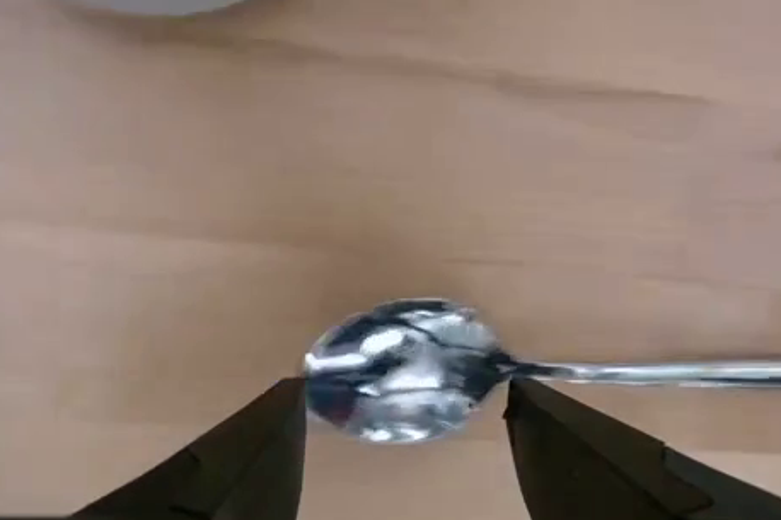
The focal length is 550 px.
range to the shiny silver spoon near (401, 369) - 121mm
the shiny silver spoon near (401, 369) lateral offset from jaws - 2mm to the left
